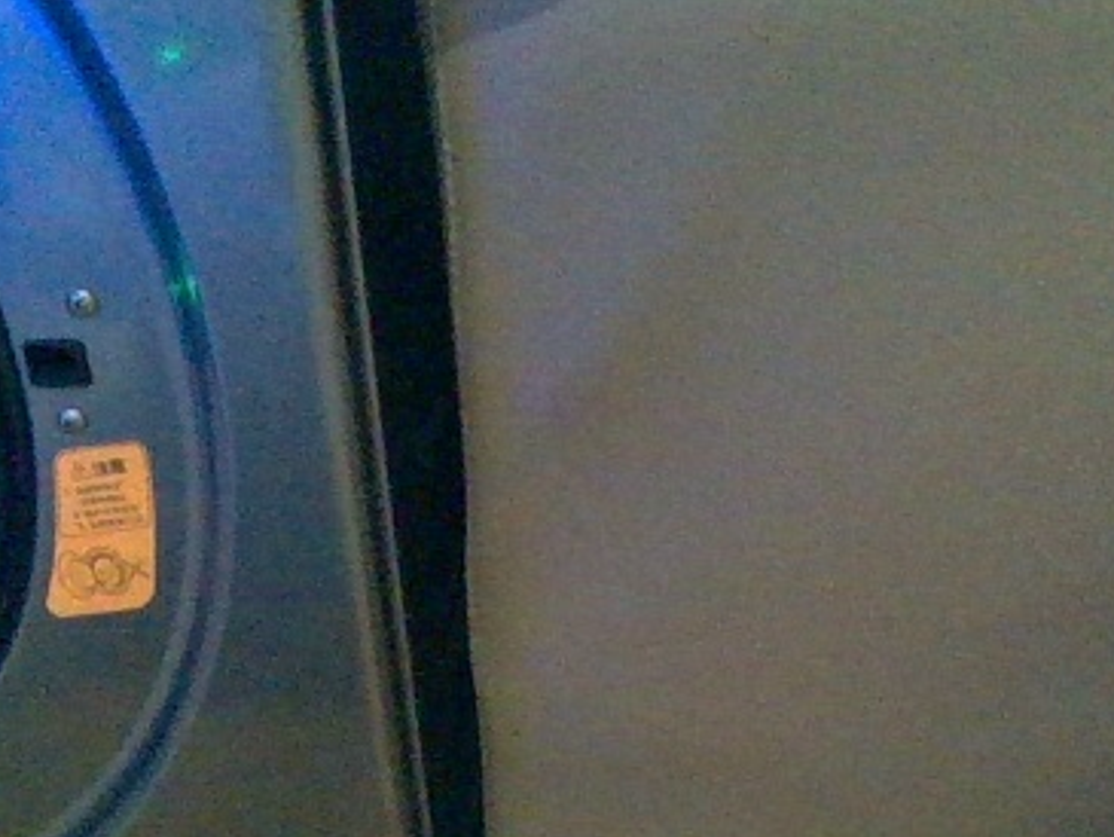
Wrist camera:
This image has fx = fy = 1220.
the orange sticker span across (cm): 3.4
